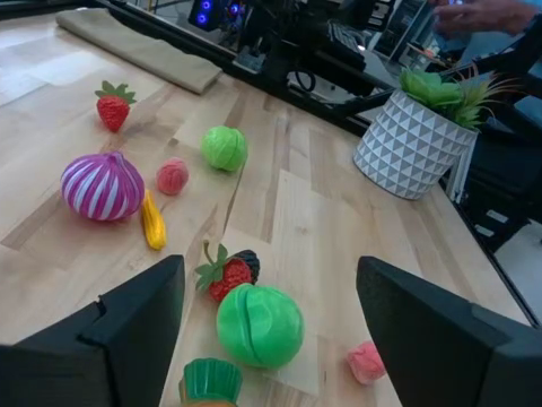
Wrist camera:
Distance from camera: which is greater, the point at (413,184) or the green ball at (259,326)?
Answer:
the point at (413,184)
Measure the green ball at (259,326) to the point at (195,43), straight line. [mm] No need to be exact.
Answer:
681 millimetres
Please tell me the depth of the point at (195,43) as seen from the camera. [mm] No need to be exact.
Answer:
738 millimetres
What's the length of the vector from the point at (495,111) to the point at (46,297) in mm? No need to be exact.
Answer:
791 millimetres
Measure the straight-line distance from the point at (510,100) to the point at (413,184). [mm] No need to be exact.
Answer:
285 millimetres
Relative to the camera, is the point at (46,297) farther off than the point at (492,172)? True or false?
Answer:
false
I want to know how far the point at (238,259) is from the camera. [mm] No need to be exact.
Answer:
246 millimetres
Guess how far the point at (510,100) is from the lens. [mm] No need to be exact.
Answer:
690 millimetres
